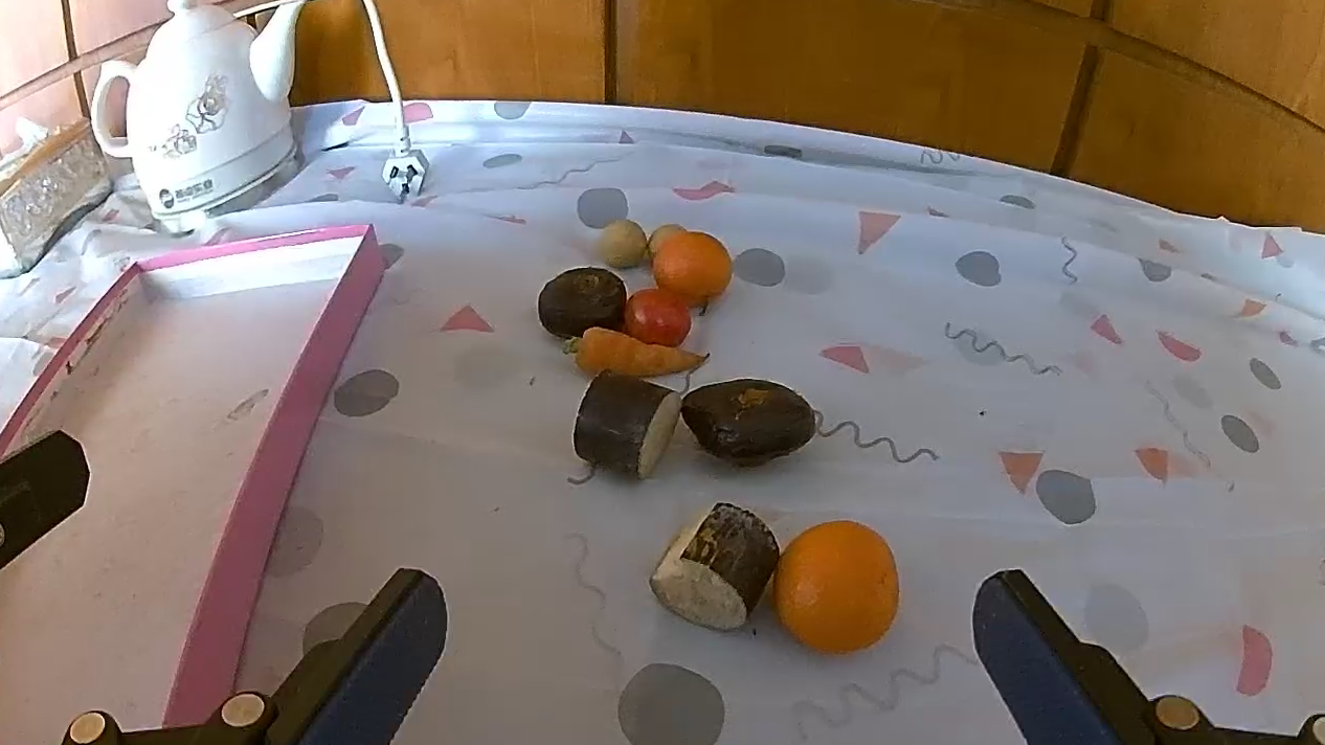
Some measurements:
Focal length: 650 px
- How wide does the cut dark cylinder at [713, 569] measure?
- The cut dark cylinder at [713, 569]: about 3.0 cm.
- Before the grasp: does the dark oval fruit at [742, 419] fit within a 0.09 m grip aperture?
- Yep
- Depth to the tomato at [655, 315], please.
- The depth is 29.0 cm.
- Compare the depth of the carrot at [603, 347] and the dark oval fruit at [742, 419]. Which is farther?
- The carrot is more distant.
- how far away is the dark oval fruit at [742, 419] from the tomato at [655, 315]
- It comes to 7.9 cm.
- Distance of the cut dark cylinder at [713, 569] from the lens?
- I'd estimate 17.5 cm.
